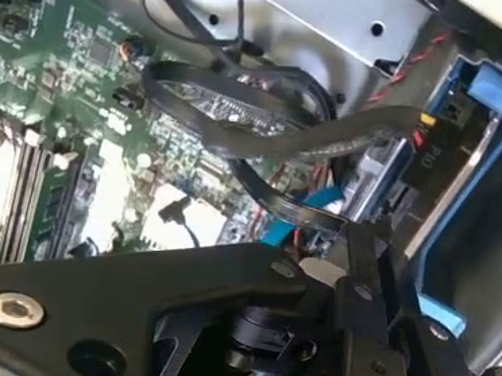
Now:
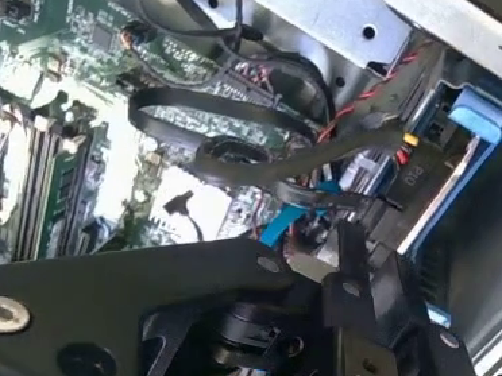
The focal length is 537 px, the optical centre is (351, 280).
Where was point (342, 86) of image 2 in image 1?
[343, 103]
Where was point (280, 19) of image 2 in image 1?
[282, 30]
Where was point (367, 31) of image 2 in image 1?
[375, 28]
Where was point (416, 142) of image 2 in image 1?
[433, 121]
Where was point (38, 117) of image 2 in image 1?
[29, 132]
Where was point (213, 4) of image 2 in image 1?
[214, 21]
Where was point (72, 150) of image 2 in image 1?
[62, 166]
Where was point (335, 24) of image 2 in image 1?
[342, 22]
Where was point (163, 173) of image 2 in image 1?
[157, 191]
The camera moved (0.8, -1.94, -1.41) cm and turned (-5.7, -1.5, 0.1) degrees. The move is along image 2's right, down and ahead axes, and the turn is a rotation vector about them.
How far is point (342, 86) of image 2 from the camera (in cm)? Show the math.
In image 1: (343, 103)
Lens distortion: small
Corrected for the turn = (343, 103) rotated by (5.7, 1.5, -0.1) degrees = (357, 42)
Disparity in y = 42 - 86 = -44 px
Pixels from centre = 42 - 280 = -238 px
Depth = (focal length × move down - pixels from centre × move ahead) / disparity = (537 × (-1.94) - (-238) × (-1.41)) / (-44) = (-1041.78 - 335.58) / (-44) = -1377.36 / (-44) = 31.3 cm
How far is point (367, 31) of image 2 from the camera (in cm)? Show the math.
In image 1: (375, 28)
Lens distortion: small
Corrected for the turn = (375, 28) rotated by (5.7, 1.5, -0.1) degrees = (390, -41)
Disparity in y = -41 - 31 = -72 px
Pixels from centre = -41 - 280 = -321 px
Depth = (focal length × move down - pixels from centre × move ahead) / disparity = (537 × (-1.94) - (-321) × (-1.41)) / (-72) = (-1041.78 - 452.61) / (-72) = -1494.39 / (-72) = 20.8 cm
